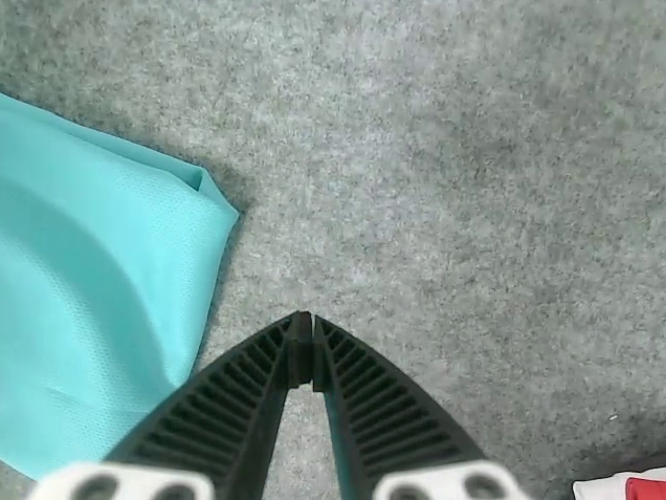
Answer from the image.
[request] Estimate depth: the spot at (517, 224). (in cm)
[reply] The spot at (517, 224) appears at a camera distance of 20.6 cm.
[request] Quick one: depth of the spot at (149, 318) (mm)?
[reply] The z-distance from the camera to the spot at (149, 318) is 216 mm.
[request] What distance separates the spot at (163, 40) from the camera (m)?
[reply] The camera sees the spot at (163, 40) at a depth of 0.194 m.
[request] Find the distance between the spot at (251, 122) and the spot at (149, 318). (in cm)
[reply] In the real scene, the spot at (251, 122) and the spot at (149, 318) are separated by 9.9 cm, point to point.
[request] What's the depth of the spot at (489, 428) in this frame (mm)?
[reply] The estimated depth of the spot at (489, 428) from the camera is 225 mm.
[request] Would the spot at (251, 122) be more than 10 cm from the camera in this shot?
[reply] yes
